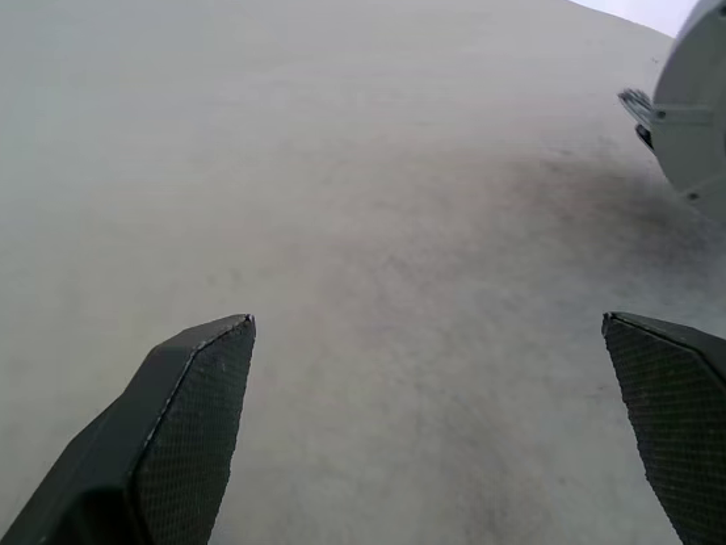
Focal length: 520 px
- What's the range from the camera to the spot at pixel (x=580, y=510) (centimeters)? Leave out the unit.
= 12.3
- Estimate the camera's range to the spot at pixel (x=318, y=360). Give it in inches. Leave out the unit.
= 5.8
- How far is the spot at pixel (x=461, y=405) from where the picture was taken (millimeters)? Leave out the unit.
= 142
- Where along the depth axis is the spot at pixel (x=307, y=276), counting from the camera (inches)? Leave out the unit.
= 6.8
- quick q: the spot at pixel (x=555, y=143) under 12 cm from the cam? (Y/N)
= N
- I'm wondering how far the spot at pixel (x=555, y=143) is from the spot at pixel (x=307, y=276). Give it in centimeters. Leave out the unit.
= 16.4
